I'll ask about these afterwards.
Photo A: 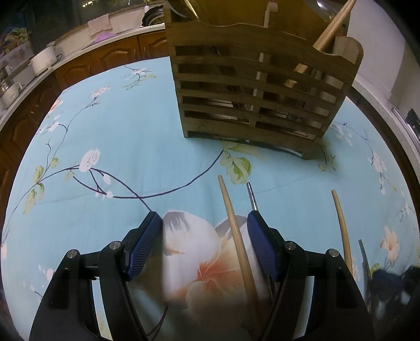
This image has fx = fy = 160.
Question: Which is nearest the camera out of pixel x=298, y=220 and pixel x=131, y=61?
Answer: pixel x=298, y=220

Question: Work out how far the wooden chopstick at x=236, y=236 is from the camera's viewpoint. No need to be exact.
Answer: 11 centimeters

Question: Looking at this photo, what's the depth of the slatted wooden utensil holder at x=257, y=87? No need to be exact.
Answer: 11 centimeters

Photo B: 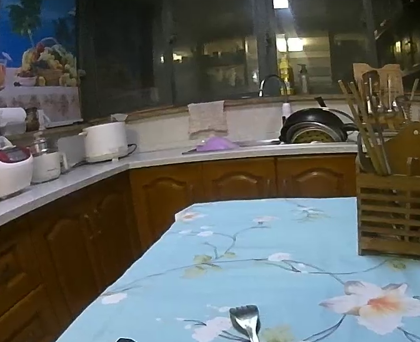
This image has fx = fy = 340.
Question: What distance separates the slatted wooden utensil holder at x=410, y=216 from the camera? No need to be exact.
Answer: 38 centimeters

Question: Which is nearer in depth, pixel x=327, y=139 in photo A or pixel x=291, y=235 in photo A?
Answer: pixel x=291, y=235 in photo A

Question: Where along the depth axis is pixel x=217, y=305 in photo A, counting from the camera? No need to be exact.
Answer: 8 centimeters

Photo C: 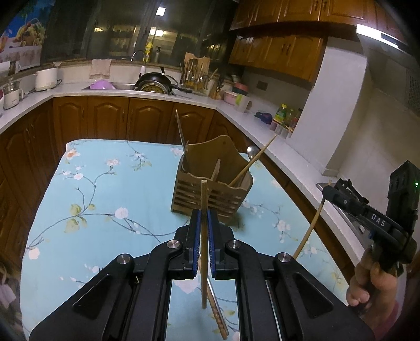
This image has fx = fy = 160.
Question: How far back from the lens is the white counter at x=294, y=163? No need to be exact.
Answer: 72 centimeters

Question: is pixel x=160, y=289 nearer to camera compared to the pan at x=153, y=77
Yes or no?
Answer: yes

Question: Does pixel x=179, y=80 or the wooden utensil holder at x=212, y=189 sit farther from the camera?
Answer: pixel x=179, y=80

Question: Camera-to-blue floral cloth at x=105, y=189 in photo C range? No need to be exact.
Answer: 35 centimeters

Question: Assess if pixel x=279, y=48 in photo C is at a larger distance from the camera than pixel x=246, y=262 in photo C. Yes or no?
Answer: yes

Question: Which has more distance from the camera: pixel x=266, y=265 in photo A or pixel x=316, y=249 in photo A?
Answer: pixel x=316, y=249 in photo A

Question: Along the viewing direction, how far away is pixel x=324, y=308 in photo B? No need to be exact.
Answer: 31 centimeters

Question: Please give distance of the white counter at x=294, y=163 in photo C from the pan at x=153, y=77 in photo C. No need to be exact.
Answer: 119 centimeters

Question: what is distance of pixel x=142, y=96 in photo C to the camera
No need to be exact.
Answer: 106 centimeters

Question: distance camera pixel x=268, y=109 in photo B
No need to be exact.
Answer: 197 centimeters

